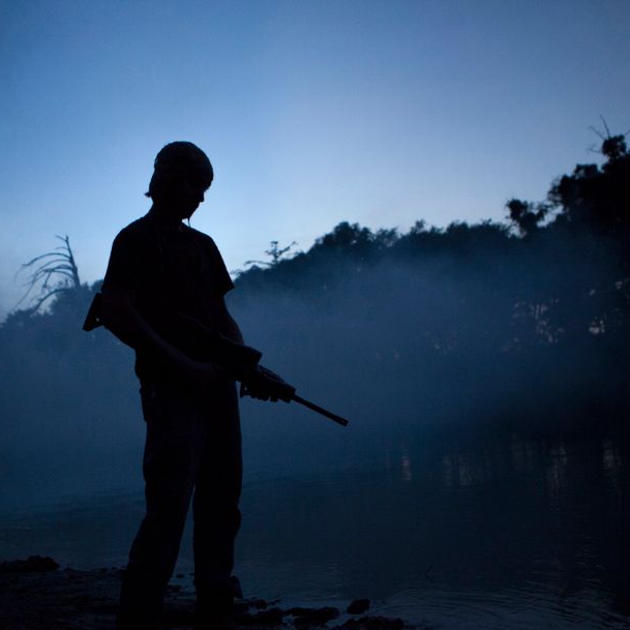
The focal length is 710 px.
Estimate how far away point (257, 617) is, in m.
3.367
